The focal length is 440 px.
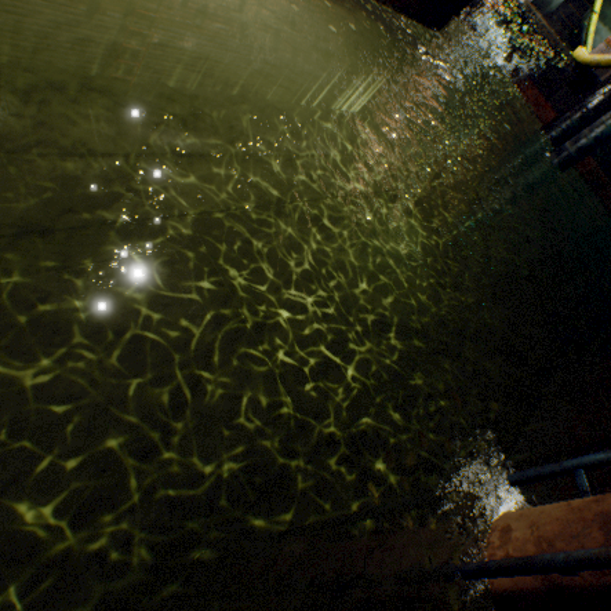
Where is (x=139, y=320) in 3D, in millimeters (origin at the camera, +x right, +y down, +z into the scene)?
(-2626, 225, 7049)

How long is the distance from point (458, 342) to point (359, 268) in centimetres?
355

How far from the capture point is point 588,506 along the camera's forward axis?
2.88 meters

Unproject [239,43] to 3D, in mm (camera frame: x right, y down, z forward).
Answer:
(-1290, -5120, 8364)

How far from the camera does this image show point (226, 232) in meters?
8.91

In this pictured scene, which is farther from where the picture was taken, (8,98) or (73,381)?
(8,98)

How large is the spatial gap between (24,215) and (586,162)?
52.4 feet

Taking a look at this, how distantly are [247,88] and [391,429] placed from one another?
7974 millimetres

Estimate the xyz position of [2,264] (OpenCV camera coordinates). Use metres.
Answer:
(-4.12, -0.57, 6.00)

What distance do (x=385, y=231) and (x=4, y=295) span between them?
9.98 metres

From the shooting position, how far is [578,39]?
2307 cm

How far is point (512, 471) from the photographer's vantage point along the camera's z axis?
927 centimetres

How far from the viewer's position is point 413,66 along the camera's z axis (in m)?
17.0

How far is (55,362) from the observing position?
6030 mm

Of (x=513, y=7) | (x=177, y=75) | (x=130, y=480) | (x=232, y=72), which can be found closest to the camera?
(x=130, y=480)

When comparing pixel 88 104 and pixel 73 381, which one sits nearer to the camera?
pixel 73 381

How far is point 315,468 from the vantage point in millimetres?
7416

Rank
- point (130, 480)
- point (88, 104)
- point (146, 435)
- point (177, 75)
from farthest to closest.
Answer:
point (177, 75) > point (88, 104) > point (146, 435) > point (130, 480)

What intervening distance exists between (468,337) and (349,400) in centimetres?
550

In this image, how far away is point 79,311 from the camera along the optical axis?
6.52 metres

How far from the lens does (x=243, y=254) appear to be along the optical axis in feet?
29.8

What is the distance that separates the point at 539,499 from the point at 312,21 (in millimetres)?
10059

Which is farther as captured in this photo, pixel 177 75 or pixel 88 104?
pixel 177 75
